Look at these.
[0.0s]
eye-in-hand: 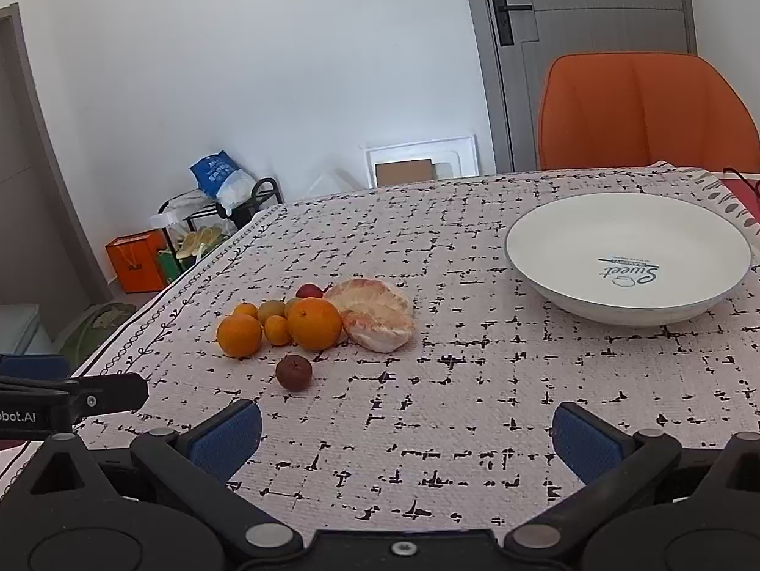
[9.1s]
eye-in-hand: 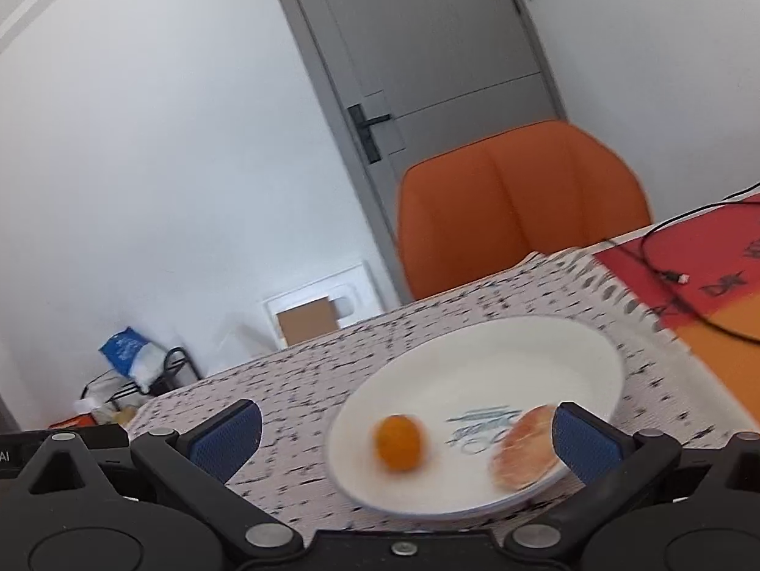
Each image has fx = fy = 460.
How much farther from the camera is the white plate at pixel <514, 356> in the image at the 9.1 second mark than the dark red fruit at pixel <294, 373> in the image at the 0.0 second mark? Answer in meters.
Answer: 0.046
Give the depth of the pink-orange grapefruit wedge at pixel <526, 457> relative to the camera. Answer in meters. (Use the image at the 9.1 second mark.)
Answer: 0.245
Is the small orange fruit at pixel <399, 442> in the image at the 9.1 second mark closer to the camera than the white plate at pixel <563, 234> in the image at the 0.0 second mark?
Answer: Yes
